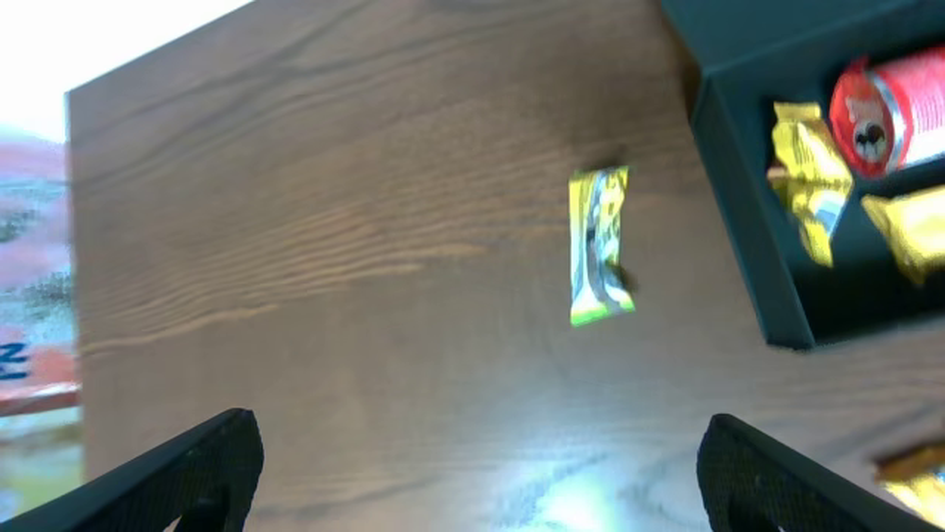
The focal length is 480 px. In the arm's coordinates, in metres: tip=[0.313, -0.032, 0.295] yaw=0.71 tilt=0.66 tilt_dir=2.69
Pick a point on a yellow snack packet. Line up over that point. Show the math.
Yellow snack packet: pixel (907, 216)
Spot straight below the gripper: (585, 360)
Gap right in the image ≈ 0.208 m
Gap up in the image ≈ 0.097 m
Image right, in the arm's axes = (cos(yaw), sin(yaw)) = (cos(0.71), sin(0.71)) = (0.758, 0.652)
Image up, in the arm's axes = (-sin(yaw), cos(yaw)) = (-0.652, 0.758)
Move = gap right * image right + gap up * image up = 0.208 * (0.758, 0.652) + 0.097 * (-0.652, 0.758) = (0.094, 0.209) m
Goal = tip + move = (0.313, -0.032) + (0.094, 0.209) = (0.407, 0.177) m
Distance to move = sqrt(0.094^2 + 0.209^2) = 0.229 m
Lined up before the move (within 0.02 m)? 0.229 >= 0.02, so no
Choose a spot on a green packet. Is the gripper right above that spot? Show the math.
Green packet: pixel (601, 300)
Spot straight below the gripper: (585, 360)
Gap right in the image ≈ 0.015 m
Gap up in the image ≈ 0.045 m
Image right, in the arm's axes = (cos(yaw), sin(yaw)) = (cos(0.71), sin(0.71)) = (0.758, 0.652)
Image up, in the arm's axes = (-sin(yaw), cos(yaw)) = (-0.652, 0.758)
Move = gap right * image right + gap up * image up = 0.015 * (0.758, 0.652) + 0.045 * (-0.652, 0.758) = (-0.018, 0.044) m
Goal = tip + move = (0.313, -0.032) + (-0.018, 0.044) = (0.295, 0.012) m
Distance to move = sqrt((-0.018)^2 + 0.044^2) = 0.048 m
Lined up (within 0.02 m)? 0.048 >= 0.02, so no
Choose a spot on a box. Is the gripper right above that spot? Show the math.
Box: pixel (772, 49)
Spot straight below the gripper: (585, 360)
Gap right in the image ≈ 0.124 m
Gap up in the image ≈ 0.195 m
Image right, in the arm's axes = (cos(yaw), sin(yaw)) = (cos(0.71), sin(0.71)) = (0.758, 0.652)
Image up, in the arm's axes = (-sin(yaw), cos(yaw)) = (-0.652, 0.758)
Move = gap right * image right + gap up * image up = 0.124 * (0.758, 0.652) + 0.195 * (-0.652, 0.758) = (-0.033, 0.229) m
Goal = tip + move = (0.313, -0.032) + (-0.033, 0.229) = (0.280, 0.197) m
Distance to move = sqrt((-0.033)^2 + 0.229^2) = 0.231 m
Lined up (within 0.02 m)? 0.231 >= 0.02, so no
